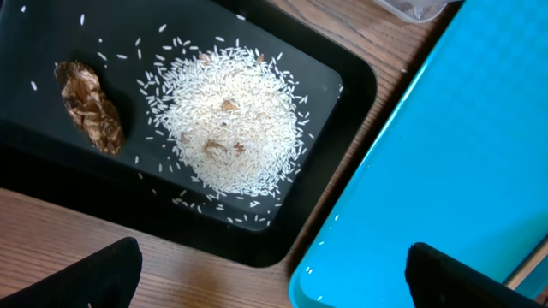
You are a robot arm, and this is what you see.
Query: Which is further into the scene, the surface at (431,272) or the surface at (520,40)?
Result: Looks like the surface at (520,40).
Query: Say how far the surface at (431,272) is from the surface at (520,40).
Result: Around 0.278 metres, point to point.
Query: need distance the surface at (300,210) to the surface at (453,139)
Result: The distance is about 0.167 metres.
Query: Estimate the camera's range to the surface at (151,38).
Result: 0.204 metres or so.
Query: Say which is more distant from the camera: the surface at (300,210) or the surface at (145,227).
Result: The surface at (300,210) is more distant.
Query: What's the depth of the surface at (501,115) in this frame?
Result: Close to 0.269 metres.
Query: Less than 0.1 metres between the lens and the surface at (453,139)?
Result: Nope.
